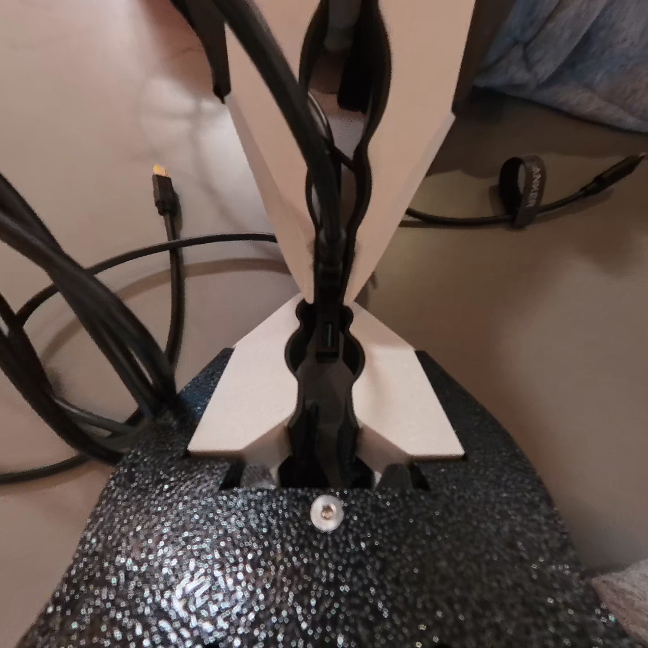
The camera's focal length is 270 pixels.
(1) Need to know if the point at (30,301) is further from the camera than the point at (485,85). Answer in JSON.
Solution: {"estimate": false}
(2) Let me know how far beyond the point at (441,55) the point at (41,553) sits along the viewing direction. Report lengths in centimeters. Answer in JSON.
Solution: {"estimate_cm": 5.8}
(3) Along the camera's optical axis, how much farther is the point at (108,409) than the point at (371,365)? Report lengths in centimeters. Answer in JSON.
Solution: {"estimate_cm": 5.5}
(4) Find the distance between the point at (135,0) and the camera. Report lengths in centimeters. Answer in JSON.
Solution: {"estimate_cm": 21.3}
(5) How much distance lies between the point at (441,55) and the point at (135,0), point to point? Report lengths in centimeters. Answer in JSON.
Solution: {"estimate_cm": 29.3}
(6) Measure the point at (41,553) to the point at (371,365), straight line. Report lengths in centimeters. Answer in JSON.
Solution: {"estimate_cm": 18.1}
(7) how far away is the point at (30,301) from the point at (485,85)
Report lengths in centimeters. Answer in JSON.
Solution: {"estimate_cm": 30.6}
